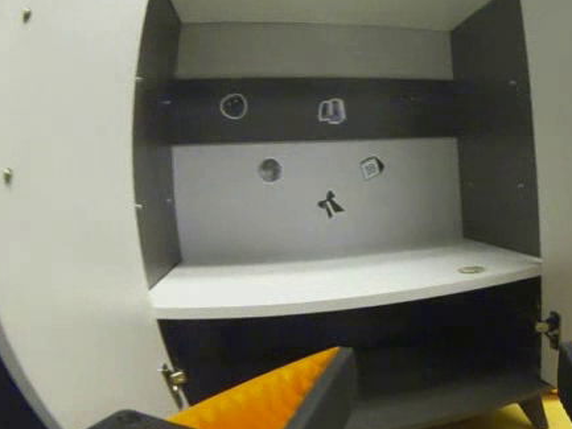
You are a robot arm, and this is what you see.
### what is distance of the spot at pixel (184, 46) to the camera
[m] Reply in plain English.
Somewhere near 0.668 m.

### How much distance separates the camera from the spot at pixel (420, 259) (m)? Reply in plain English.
Somewhere near 0.602 m.

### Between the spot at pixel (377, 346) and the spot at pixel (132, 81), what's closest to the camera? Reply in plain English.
The spot at pixel (132, 81), by the look of it.

